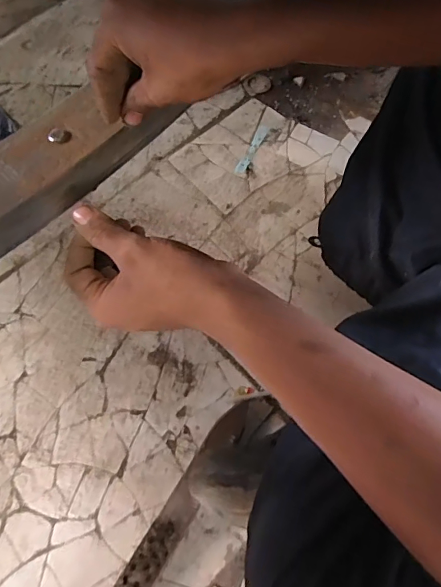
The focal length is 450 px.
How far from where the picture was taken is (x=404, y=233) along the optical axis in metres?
0.434

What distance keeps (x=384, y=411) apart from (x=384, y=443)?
16mm

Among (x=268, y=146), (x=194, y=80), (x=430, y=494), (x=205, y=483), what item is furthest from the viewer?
(x=268, y=146)

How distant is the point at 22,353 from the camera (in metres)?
0.564

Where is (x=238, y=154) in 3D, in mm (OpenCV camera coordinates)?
(27, -208, 633)

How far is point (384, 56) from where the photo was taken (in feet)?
0.898

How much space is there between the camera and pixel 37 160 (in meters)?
0.346

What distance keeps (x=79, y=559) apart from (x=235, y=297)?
33.6 centimetres

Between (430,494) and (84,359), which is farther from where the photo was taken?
(84,359)

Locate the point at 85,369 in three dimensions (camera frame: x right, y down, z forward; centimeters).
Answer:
(-14.5, 7.2, 55.5)

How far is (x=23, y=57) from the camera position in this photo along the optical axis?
0.701m

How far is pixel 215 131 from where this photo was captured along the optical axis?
2.104 ft

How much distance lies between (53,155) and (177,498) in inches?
13.11

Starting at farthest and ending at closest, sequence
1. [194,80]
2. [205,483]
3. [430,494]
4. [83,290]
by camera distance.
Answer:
[205,483] > [83,290] > [194,80] > [430,494]

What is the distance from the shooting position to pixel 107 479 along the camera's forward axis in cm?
52.1

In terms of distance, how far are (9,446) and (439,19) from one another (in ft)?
1.822

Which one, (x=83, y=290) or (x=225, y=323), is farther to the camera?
(x=83, y=290)

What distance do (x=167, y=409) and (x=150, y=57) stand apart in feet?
1.218

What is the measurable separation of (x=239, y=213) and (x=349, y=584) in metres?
0.413

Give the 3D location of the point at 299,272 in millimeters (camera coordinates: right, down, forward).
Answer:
(100, -34, 562)

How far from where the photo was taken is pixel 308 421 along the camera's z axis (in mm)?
287

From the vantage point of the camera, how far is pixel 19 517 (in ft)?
1.701
